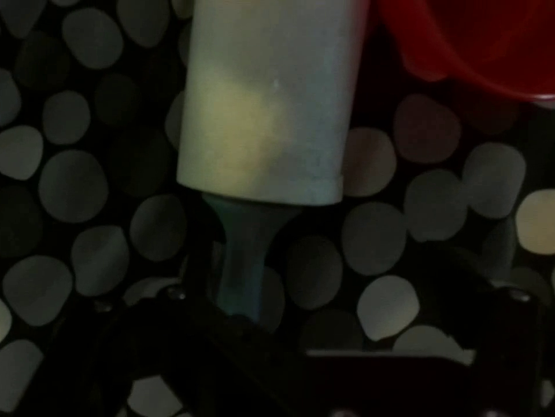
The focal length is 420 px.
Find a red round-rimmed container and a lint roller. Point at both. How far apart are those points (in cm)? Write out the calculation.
Red round-rimmed container: pixel (498, 46), depth ≈ 16.1 cm
Lint roller: pixel (267, 116), depth ≈ 13.3 cm
Difference in the image plane ≈ 9.6 cm
Depth difference = 16.1 − 13.3 = 2.8 cm
Total distance = √(difference in the image plane² + depth difference²) = √(9.6² + 2.8²) = 10.0 cm
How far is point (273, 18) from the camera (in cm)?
13.0
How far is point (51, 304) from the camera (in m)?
0.18
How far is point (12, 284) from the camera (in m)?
0.17
